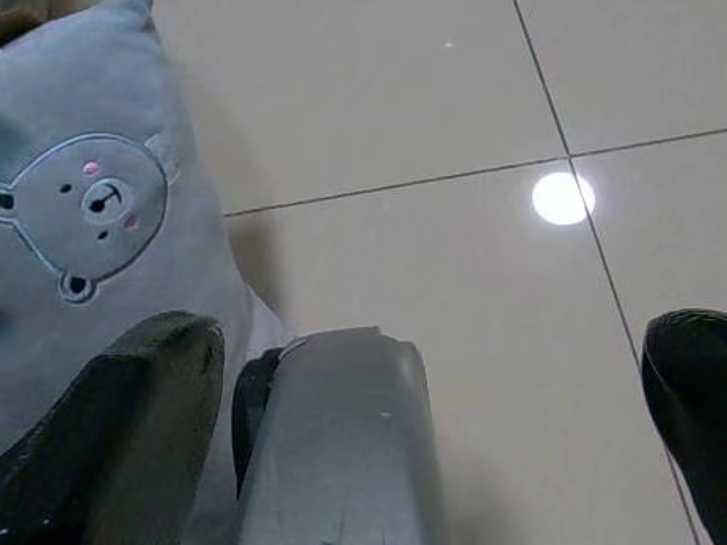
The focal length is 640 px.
Q1. How far apart, point to point, are the spot at (368, 43) and the spot at (85, 319), in centimeters? Tell me briefly.
A1. Somewhere around 55.5 centimetres.

Q2. Is it the case that the spot at (142, 398) is closer to the camera than the spot at (368, 43)?
A2. yes

Q3. the depth at the spot at (358, 258), in centimeters? Answer in a sentence.
A3. It's roughly 66.2 centimetres from the lens.

